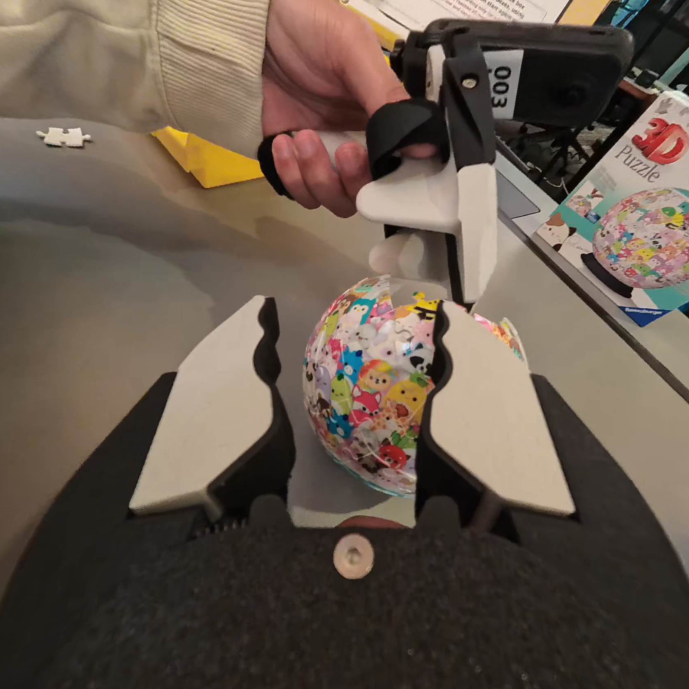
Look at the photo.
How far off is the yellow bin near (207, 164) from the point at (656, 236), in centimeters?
Straight line: 50.8cm.
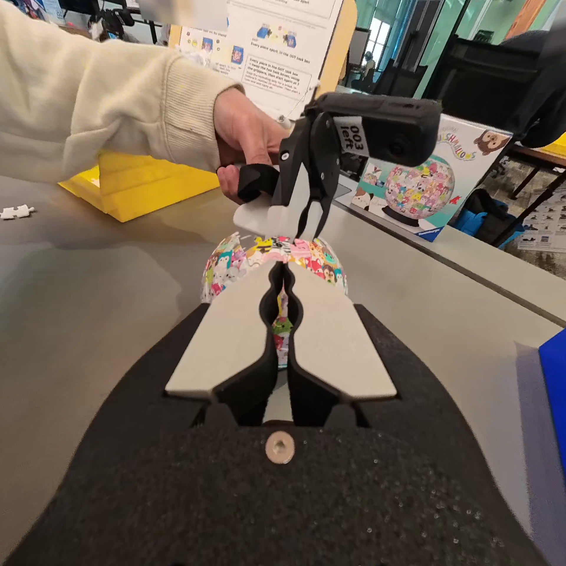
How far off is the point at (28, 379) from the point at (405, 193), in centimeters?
Straight line: 58.9cm.
